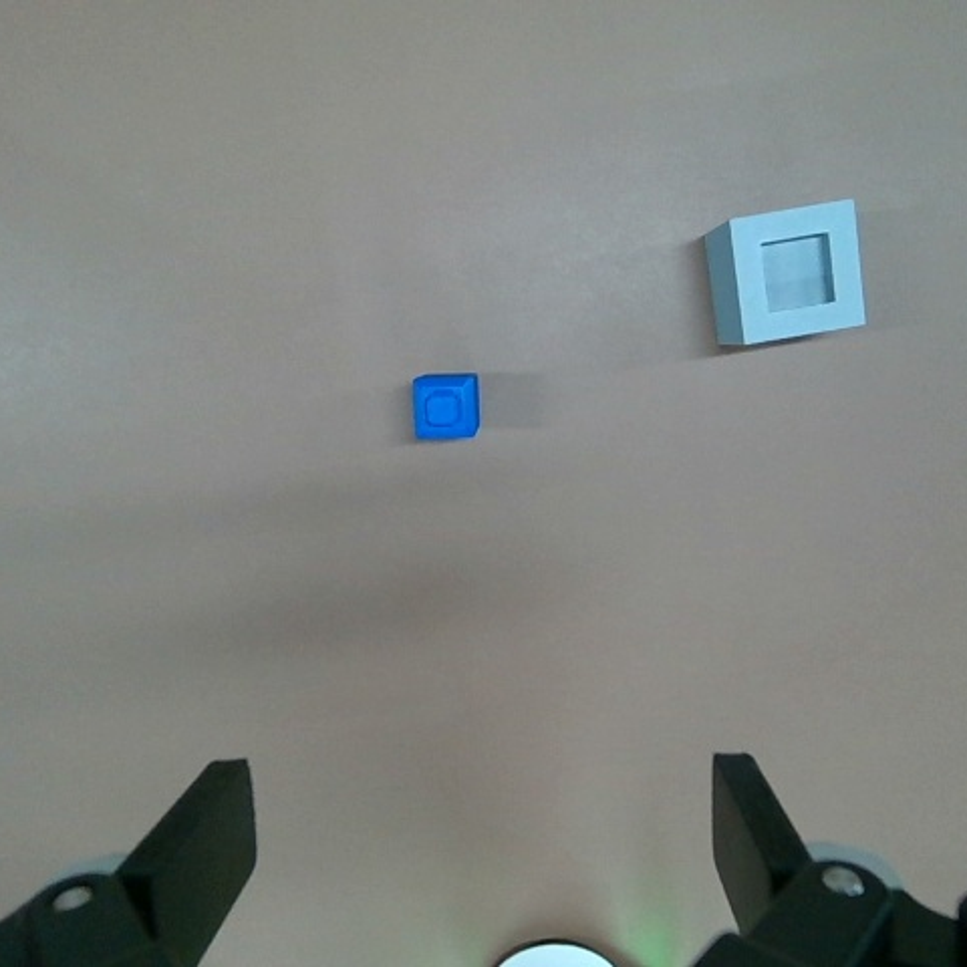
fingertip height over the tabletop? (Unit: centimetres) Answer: 51.1 centimeters
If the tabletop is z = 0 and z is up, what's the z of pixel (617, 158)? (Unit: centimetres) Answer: 0.0 centimeters
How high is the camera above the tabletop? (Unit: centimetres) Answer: 65.5 centimeters
